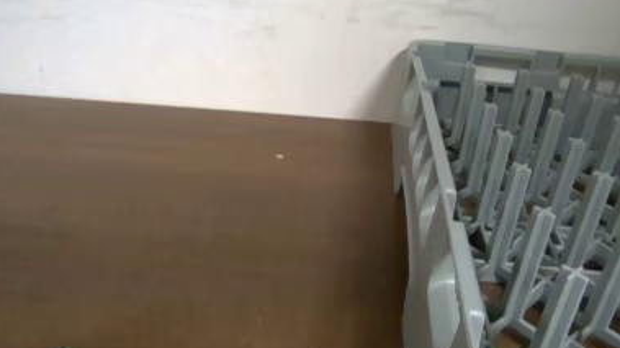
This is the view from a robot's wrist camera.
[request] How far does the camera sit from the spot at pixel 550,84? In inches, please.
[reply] 22.6
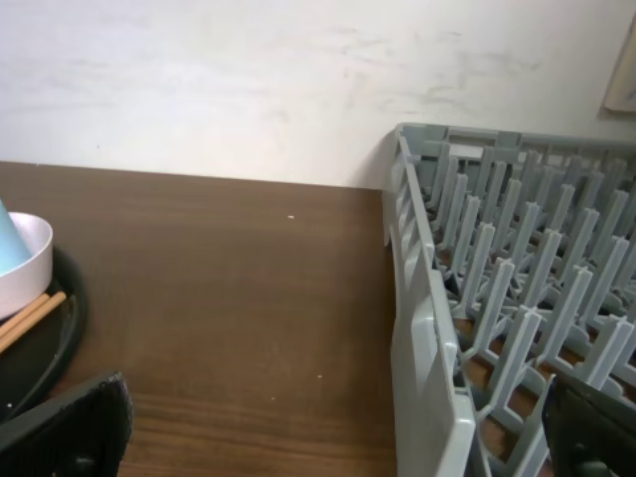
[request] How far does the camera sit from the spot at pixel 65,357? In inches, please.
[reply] 12.8
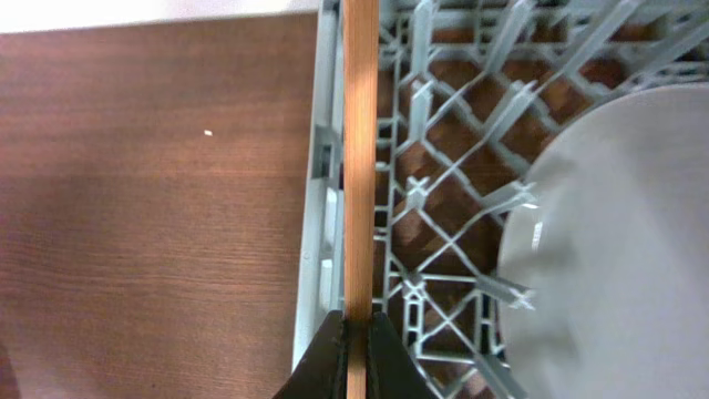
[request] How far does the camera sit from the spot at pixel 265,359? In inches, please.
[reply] 11.4
